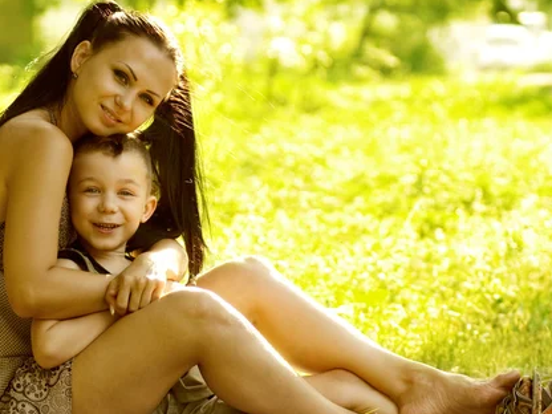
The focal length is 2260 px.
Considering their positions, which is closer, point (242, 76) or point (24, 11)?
point (242, 76)

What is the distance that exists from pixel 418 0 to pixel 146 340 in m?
46.2

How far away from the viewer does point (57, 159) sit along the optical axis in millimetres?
6238

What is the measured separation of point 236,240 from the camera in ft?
40.0

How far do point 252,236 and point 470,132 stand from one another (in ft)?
40.2

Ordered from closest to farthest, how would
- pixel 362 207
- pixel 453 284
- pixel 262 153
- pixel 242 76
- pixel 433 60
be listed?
1. pixel 453 284
2. pixel 362 207
3. pixel 262 153
4. pixel 242 76
5. pixel 433 60

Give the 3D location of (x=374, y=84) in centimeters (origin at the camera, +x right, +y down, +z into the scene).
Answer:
(191, -238, 4388)

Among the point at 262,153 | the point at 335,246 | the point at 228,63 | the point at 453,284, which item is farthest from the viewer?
the point at 228,63

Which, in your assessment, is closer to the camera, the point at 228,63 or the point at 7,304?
the point at 7,304

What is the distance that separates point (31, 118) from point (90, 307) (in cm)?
57

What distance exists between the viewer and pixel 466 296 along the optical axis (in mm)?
10548

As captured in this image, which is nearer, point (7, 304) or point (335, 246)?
point (7, 304)

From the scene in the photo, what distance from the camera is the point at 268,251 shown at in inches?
471

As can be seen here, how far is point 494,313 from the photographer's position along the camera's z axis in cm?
1000

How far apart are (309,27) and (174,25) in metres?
14.4

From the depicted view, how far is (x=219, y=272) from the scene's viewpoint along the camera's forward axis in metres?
7.04

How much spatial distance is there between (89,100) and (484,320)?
3845 millimetres

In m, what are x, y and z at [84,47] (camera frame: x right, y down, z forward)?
(-0.57, -0.47, 6.71)

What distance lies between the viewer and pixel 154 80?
21.8 ft

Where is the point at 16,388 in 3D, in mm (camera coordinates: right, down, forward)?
(-727, 508, 6330)

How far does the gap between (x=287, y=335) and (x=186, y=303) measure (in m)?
0.99

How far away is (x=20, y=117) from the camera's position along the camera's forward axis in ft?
21.0

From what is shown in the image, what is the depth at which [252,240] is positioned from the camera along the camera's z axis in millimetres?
12291
